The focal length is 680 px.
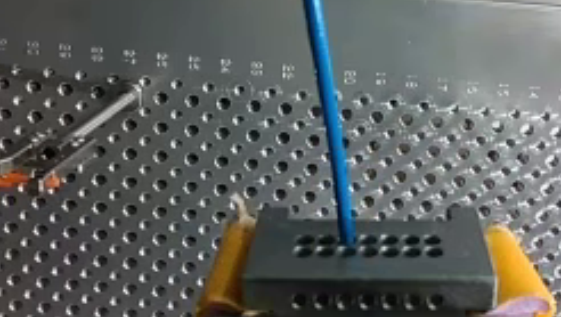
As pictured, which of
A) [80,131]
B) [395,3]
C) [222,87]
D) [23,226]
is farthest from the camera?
[23,226]

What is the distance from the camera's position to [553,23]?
0.413 metres

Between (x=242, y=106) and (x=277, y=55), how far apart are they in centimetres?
4.0

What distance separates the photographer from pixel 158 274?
495 millimetres

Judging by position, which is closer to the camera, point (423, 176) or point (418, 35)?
point (418, 35)

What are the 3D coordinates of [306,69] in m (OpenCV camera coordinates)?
(0.017, -0.057, 0.439)

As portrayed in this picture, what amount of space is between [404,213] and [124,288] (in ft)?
0.670

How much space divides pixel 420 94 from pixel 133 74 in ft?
0.605

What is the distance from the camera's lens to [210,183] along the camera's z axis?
0.470 m

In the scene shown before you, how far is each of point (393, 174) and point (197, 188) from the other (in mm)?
133

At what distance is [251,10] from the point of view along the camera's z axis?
0.430 metres

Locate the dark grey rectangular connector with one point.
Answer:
(370, 265)

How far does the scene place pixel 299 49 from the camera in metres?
0.435

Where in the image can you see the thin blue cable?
(315, 46)

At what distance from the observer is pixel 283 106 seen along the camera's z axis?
453 millimetres

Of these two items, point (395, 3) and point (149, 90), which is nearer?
point (395, 3)

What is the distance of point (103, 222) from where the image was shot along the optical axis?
48.6 centimetres

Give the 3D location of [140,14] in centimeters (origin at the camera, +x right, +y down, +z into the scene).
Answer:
(-8.6, -8.9, 43.9)

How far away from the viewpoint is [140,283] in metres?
0.499
